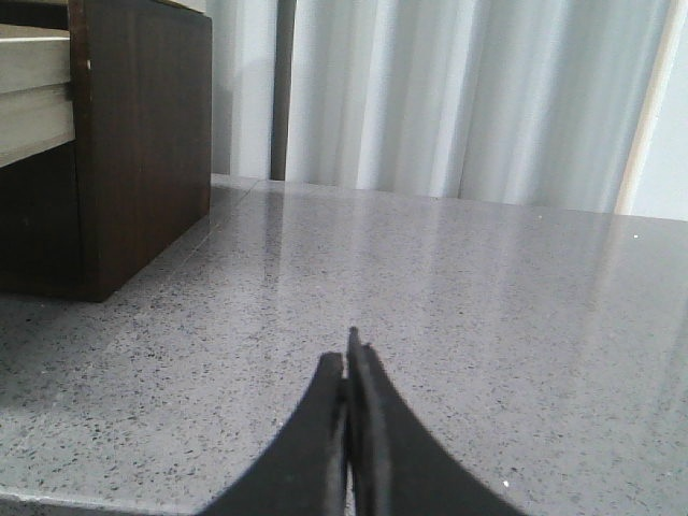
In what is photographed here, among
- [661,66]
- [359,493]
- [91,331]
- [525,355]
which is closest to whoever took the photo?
[359,493]

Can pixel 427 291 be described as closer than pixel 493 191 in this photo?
Yes

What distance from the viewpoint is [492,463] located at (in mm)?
260

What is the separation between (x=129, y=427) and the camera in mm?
259

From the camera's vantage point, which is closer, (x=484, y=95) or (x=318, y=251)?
(x=318, y=251)

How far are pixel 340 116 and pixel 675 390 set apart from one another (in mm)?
556

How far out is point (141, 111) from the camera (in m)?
0.40

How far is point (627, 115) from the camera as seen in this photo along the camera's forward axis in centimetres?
75.1

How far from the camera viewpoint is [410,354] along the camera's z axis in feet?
1.15

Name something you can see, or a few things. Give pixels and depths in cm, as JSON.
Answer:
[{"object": "desk", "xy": [483, 313], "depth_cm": 42.2}]

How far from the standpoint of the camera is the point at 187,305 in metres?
0.38

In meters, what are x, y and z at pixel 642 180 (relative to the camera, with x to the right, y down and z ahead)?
(0.434, -0.094, 0.770)

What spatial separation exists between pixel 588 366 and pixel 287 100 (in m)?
0.56

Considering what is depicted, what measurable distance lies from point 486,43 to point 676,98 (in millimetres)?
267

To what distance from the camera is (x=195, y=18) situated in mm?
493

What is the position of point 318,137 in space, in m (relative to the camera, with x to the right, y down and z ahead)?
(-0.033, -0.160, 0.783)

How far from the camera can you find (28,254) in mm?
364

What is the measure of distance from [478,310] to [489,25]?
47.6 cm
